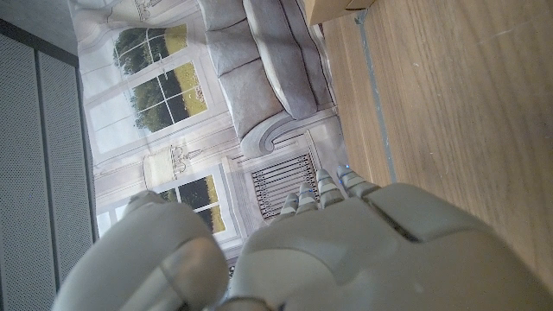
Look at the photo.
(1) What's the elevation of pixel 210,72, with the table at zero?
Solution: It's 14.3 in up.
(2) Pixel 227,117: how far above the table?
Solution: Its height is 13.3 in.
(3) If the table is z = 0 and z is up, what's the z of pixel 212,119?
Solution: It's 15.4 in up.
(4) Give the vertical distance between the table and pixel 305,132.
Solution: It's 4.2 in up.
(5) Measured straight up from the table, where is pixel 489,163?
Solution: It's 0.0 in up.
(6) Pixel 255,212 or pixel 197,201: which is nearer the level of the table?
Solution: It's pixel 255,212.
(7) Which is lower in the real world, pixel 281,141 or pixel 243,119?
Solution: Pixel 281,141 is lower.
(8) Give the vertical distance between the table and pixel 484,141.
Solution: It's 0.0 in up.
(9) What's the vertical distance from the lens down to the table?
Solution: The camera is at 5.0 in.
